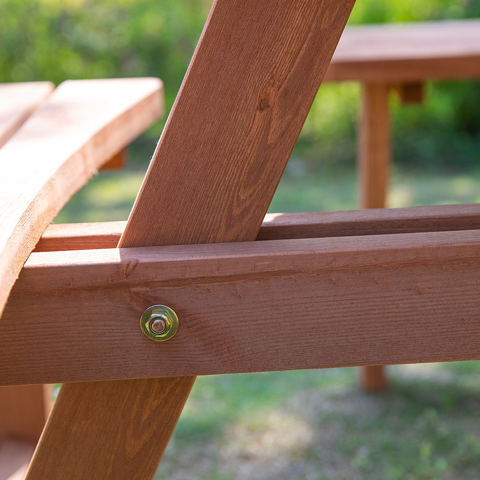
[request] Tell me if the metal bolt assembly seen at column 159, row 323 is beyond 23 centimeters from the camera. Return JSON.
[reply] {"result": true}
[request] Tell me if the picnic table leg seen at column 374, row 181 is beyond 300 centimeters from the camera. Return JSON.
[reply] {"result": false}
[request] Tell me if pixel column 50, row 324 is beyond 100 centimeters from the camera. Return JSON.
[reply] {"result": false}
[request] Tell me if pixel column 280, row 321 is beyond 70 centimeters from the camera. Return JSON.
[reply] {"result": false}
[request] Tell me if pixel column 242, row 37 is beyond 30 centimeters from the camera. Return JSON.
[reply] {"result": true}
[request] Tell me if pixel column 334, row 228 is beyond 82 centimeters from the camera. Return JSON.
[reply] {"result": false}
